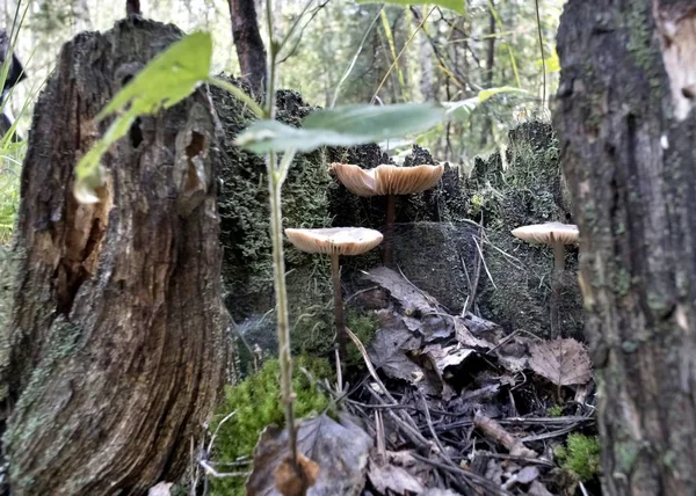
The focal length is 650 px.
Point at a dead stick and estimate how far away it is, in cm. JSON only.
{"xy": [501, 436], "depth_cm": 34.6}
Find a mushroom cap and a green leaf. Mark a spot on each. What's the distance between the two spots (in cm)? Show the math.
Mushroom cap: pixel (388, 179), depth ≈ 46.0 cm
Green leaf: pixel (342, 126), depth ≈ 24.9 cm
Difference in the image plane ≈ 3.0 cm
Depth difference = 46.0 - 24.9 = 21.1 cm
Distance = sqrt(difference in the image plane^2 + depth difference^2) = sqrt(3.0^2 + 21.1^2) = 21.3 cm
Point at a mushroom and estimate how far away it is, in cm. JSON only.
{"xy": [334, 249], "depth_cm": 40.2}
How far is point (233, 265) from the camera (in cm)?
42.7
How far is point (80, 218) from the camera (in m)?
0.35
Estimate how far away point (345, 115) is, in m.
0.26
